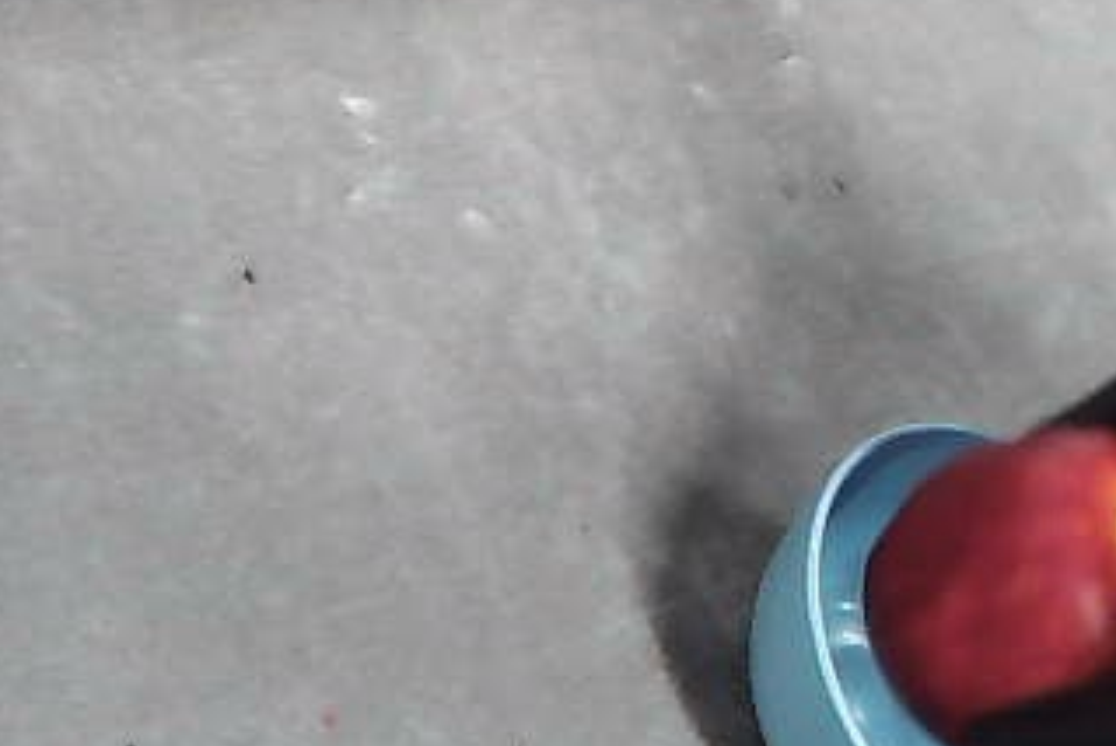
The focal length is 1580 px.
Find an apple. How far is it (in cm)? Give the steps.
Pixel: (1051, 562)
Edge pixels: (997, 445), (1077, 684)
Size in the image = sqrt((1077 - 997)**2 + (684 - 445)**2) = 252 px
True size ~ 5.6 cm
Distance from the camera = focal length * true size / size in the image = 1580 * 5.6 / 252 = 35.1 cm
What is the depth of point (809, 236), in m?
0.497
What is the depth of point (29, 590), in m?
0.324
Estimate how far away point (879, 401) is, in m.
0.477
